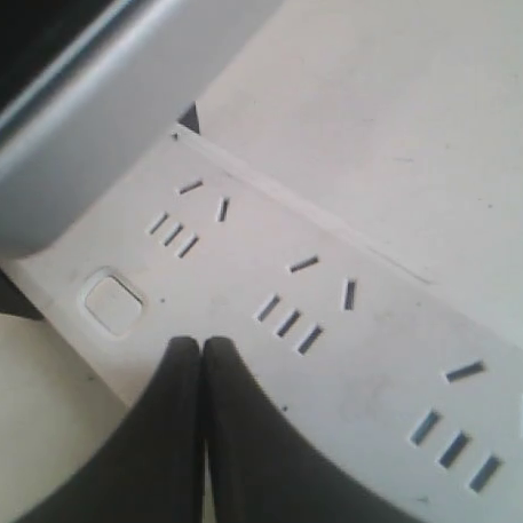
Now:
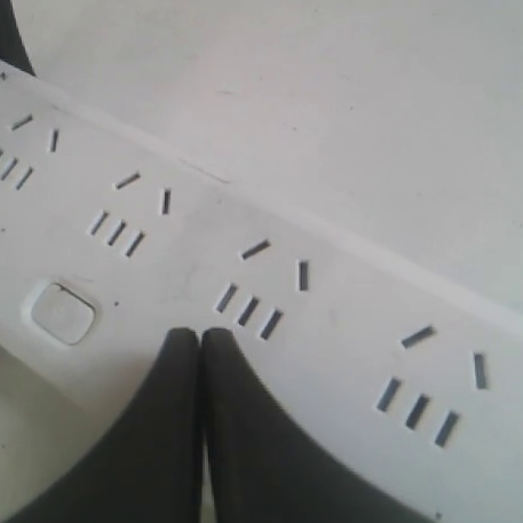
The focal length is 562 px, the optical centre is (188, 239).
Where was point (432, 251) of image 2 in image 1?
out of view
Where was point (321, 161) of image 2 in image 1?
[515, 238]
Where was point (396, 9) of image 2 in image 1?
out of view
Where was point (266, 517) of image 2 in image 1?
on the gripper
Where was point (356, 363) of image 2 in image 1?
out of view
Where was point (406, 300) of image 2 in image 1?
out of view
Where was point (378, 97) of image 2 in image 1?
out of view
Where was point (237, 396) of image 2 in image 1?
on the gripper
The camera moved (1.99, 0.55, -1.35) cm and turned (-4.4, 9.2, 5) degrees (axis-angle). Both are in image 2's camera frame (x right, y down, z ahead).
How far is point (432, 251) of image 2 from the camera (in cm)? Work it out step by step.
Match in image 1: out of view, so can't triangulate
Estimated depth ≈ 15.9 cm
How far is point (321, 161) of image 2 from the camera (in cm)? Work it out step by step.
Match in image 1: (515, 238)
Lens distortion: small
Without the rotation = (515, 238) rotated by (4.4, -9.2, -5) degrees = (402, 174)
Shift in x = 402 − 321 = 81 px
Pixels from centre = 402 − 188 = 214 px
Depth = (focal length × move right − pixels from centre × move ahead) ÷ shift = (562 × 1.99 − 214 × (-1.35)) ÷ 81 = (1118.38 − (-288.9)) ÷ 81 = 1407.28 ÷ 81 = 17.4 cm
